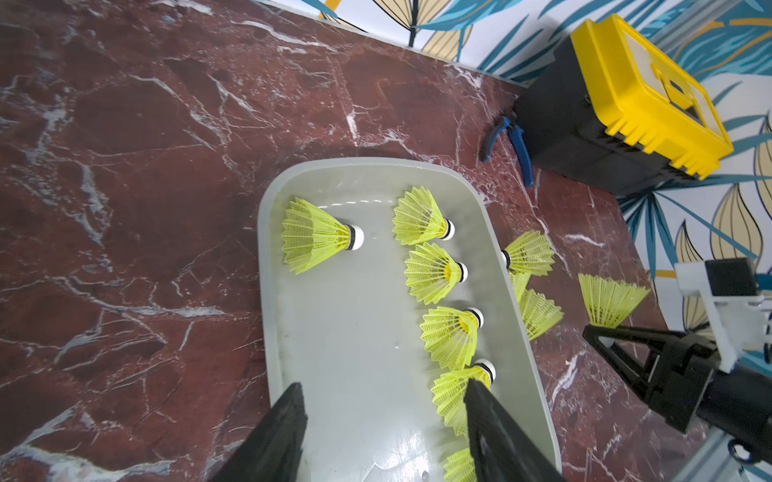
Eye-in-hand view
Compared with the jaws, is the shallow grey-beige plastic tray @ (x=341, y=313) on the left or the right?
Left, judging by the image.

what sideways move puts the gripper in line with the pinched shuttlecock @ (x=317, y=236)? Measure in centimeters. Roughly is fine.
I'd say 6 cm left.

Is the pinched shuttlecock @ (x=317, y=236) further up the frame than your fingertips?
Yes.

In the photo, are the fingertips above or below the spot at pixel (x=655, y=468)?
In the photo, the fingertips are above the spot at pixel (x=655, y=468).

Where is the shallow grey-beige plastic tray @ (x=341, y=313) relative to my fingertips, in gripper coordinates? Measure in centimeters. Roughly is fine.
Move 4 cm left, 10 cm down and 15 cm forward.

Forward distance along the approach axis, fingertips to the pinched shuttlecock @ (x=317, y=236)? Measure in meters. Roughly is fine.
About 0.15 m along the axis.

